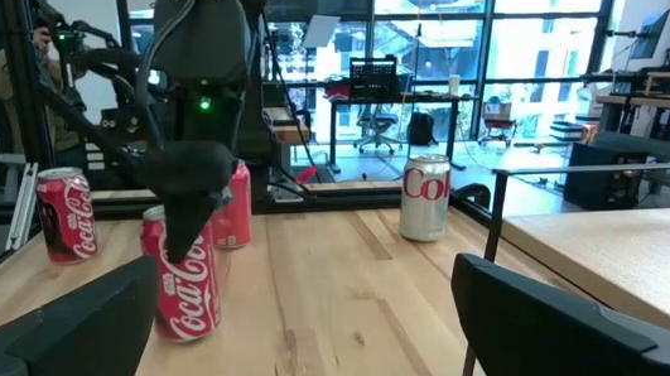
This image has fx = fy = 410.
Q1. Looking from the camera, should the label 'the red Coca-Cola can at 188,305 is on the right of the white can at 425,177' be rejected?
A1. yes

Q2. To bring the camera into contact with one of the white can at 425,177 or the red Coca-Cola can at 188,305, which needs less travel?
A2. the red Coca-Cola can

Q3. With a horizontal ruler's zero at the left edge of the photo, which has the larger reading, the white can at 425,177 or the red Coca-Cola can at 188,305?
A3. the white can

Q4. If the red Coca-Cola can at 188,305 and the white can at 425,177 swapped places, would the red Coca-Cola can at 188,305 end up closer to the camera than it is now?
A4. no

